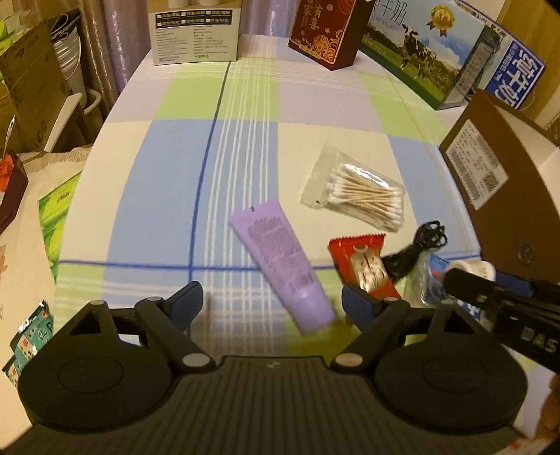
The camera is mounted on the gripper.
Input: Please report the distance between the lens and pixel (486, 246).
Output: 0.235 m
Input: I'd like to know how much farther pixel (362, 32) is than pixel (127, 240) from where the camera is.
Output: 0.134 m
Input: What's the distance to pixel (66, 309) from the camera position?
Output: 0.158 m
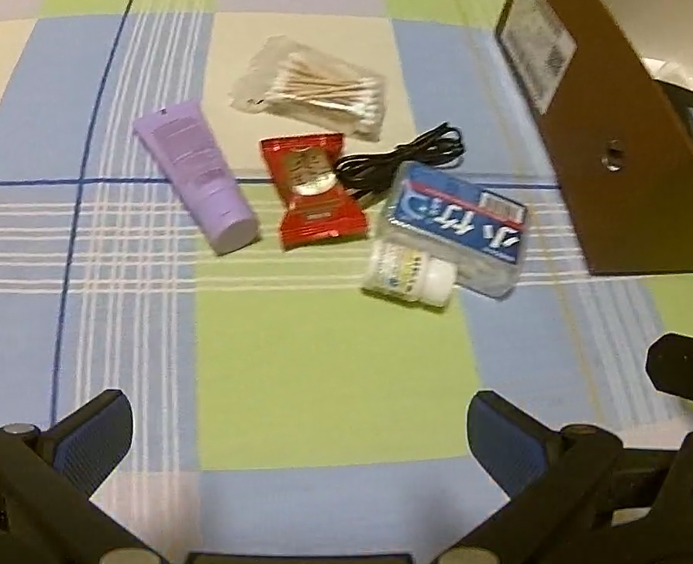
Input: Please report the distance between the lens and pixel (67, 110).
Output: 0.346 m
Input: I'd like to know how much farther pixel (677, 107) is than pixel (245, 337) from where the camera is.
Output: 0.098 m
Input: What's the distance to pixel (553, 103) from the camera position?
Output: 0.384 m
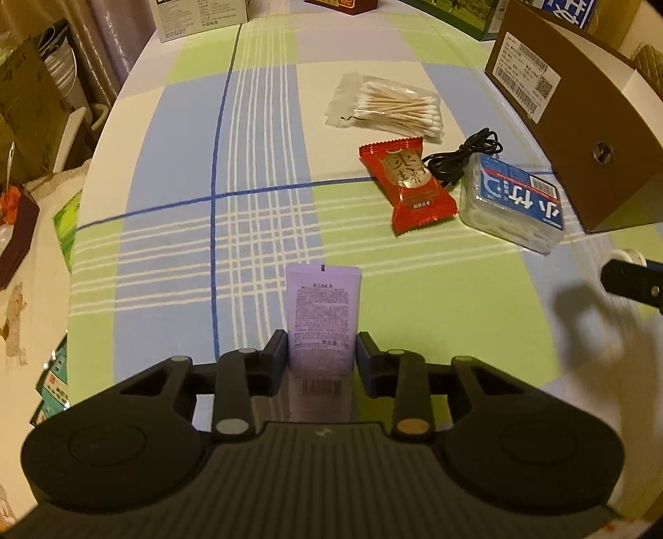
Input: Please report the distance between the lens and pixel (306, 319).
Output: 0.136 m
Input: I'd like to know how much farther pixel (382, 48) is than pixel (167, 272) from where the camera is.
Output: 0.121 m
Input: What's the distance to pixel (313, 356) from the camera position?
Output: 0.138 m
